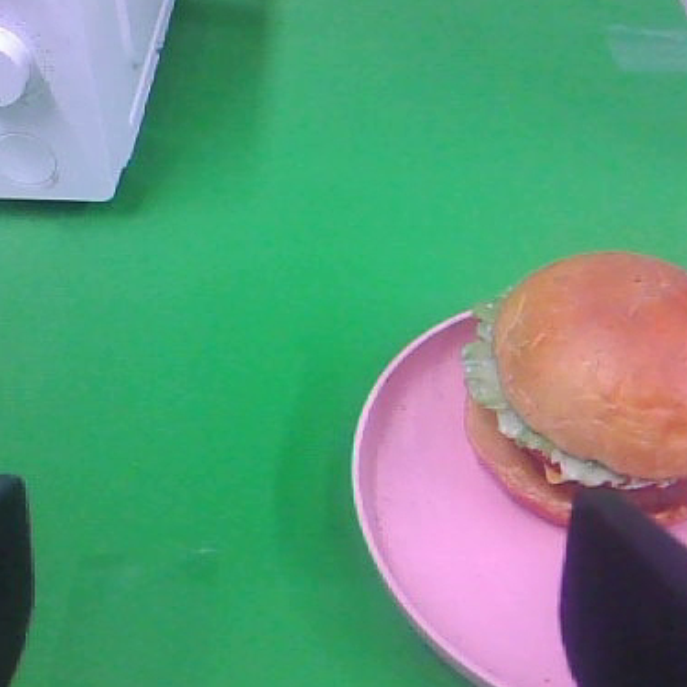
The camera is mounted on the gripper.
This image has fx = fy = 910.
Q1. how far ahead along the gripper direction is the green cloth @ [323, 178]
Answer in millimetres. Leave out the unit.
A1. 439

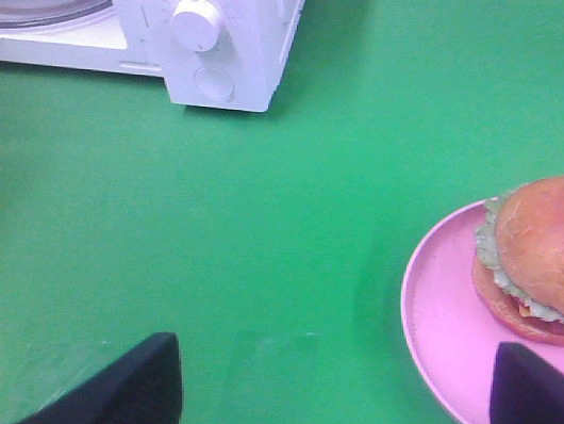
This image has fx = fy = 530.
Q2. how far ahead along the gripper direction is the pink plate @ [446, 320]
Answer in millimetres. Leave out the unit.
A2. 231

